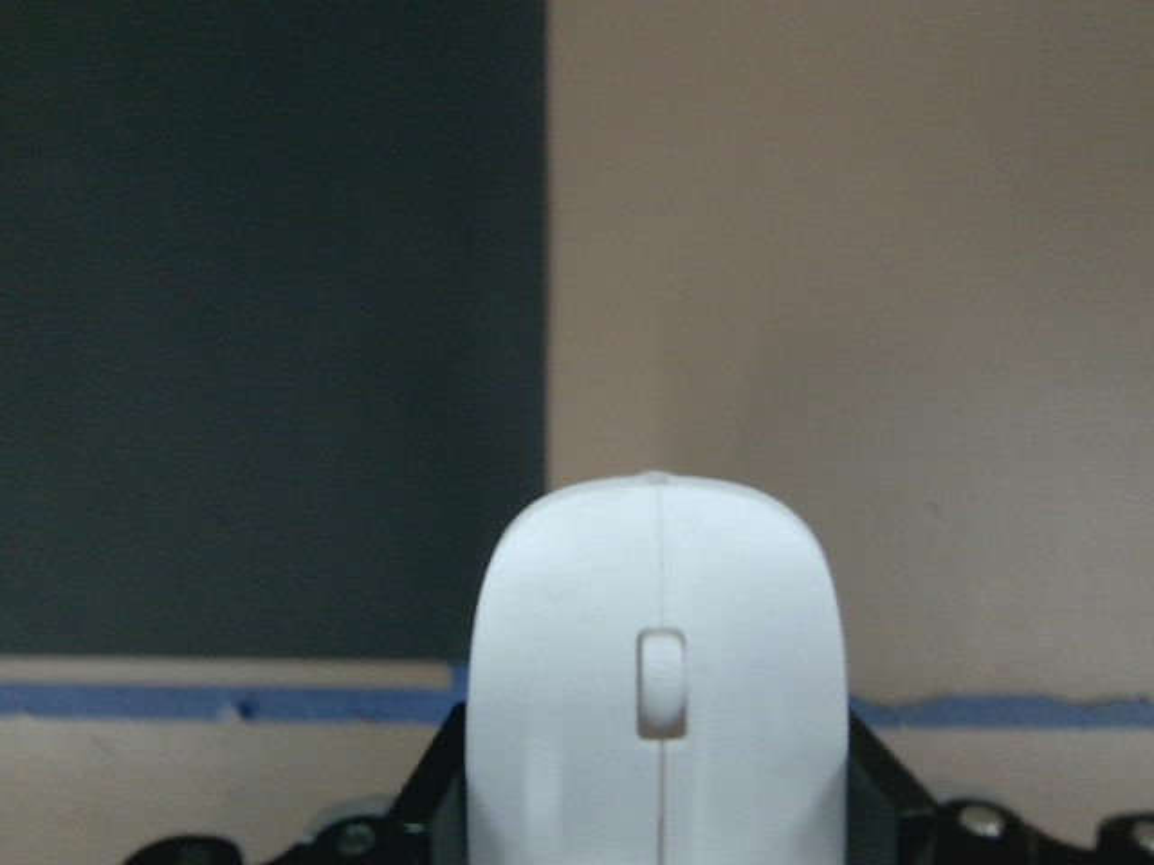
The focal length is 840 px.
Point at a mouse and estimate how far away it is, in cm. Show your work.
Pixel: (659, 716)
Edges: (469, 668), (844, 668)
Size in the image = 844 - 469 = 375 px
True size ≈ 5.7 cm
Distance = focal length × true size / size in the image = 840 × 5.7 / 375 = 12.8 cm
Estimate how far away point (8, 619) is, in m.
0.21
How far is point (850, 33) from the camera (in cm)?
19.7
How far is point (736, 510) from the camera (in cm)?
13.0
